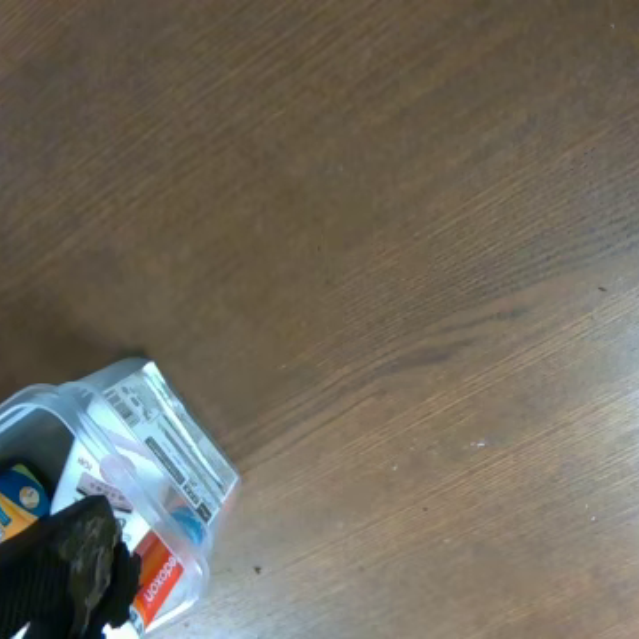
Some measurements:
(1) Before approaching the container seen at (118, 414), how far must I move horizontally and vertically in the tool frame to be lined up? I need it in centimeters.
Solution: left 14.4 and down 9.8
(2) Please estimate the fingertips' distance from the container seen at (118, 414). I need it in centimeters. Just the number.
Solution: 24.7
